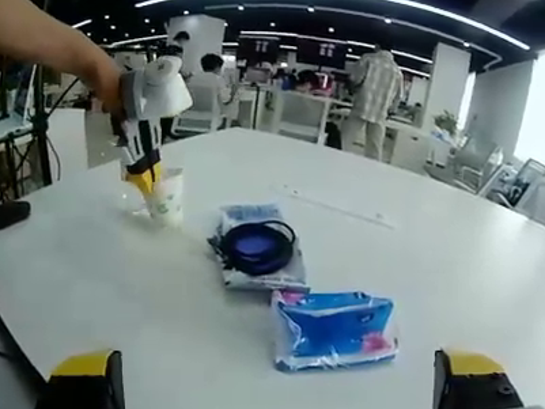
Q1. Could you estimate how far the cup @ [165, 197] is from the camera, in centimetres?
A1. 42.8 centimetres

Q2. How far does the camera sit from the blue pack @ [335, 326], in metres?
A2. 0.270 metres

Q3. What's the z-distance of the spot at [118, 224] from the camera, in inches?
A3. 17.3 inches

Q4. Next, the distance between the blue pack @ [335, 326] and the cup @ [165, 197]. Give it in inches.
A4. 12.3 inches

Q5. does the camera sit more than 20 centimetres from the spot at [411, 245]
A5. Yes

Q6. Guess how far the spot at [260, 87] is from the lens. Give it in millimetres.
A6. 3573 millimetres

